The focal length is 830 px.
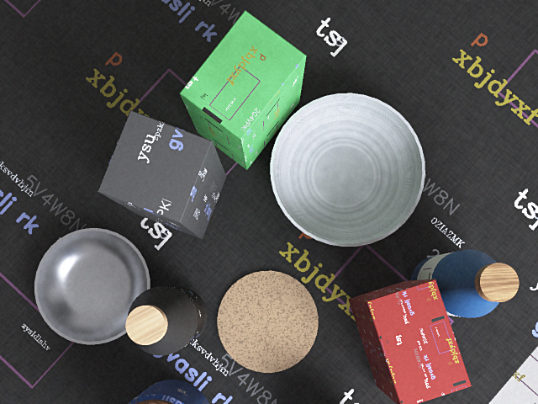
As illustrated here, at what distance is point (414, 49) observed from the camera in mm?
892

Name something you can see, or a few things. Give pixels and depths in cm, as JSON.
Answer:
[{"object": "box", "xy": [409, 342], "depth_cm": 69.3}]

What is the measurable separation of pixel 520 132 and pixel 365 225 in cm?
19.7

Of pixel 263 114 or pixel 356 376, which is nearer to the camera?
pixel 263 114

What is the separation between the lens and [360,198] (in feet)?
2.86

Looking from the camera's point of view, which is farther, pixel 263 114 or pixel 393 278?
pixel 393 278

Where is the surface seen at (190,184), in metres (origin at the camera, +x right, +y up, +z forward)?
(-0.063, 0.014, 0.661)

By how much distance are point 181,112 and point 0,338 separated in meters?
0.30

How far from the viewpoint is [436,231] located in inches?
34.28

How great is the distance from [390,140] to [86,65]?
0.34 meters

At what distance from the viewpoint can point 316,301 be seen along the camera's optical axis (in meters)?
0.86

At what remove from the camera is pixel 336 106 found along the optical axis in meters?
0.85

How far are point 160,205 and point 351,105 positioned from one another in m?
0.28

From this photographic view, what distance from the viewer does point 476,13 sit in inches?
35.26

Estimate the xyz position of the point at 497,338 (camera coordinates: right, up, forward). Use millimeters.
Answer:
(237, -142, 859)

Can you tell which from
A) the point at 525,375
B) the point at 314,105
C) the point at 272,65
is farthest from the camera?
the point at 525,375

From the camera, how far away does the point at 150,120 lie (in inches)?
26.25

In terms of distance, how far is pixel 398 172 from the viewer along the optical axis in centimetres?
86.3
